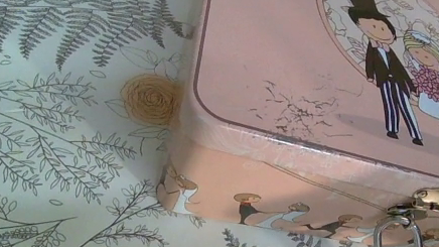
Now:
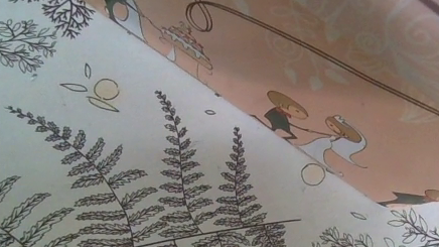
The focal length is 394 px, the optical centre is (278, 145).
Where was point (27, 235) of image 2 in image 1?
out of view
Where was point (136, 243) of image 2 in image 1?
out of view
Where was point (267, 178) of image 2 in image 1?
out of view
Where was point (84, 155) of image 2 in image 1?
[305, 243]
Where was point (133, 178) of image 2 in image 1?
out of view
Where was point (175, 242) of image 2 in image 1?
out of view
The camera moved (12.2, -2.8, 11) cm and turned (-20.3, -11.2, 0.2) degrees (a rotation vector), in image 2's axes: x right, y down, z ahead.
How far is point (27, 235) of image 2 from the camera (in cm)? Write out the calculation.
In image 1: out of view, so can't triangulate
Depth ≈ 11.2 cm
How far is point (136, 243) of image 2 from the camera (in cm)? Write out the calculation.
In image 1: out of view, so can't triangulate
Depth ≈ 11.8 cm
